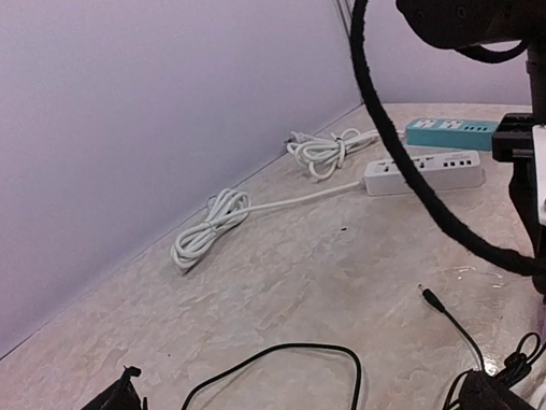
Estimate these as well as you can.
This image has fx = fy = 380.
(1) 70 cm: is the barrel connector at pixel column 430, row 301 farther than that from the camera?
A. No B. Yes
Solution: A.
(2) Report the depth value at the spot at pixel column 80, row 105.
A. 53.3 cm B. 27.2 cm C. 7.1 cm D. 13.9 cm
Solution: A.
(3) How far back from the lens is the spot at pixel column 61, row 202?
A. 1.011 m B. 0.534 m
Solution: B.
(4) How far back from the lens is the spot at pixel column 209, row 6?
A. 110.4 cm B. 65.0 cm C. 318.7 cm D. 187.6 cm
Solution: B.
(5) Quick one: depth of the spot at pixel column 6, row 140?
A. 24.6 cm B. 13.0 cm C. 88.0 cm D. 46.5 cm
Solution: D.
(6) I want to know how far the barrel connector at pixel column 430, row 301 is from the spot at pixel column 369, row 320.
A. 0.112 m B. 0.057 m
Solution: B.
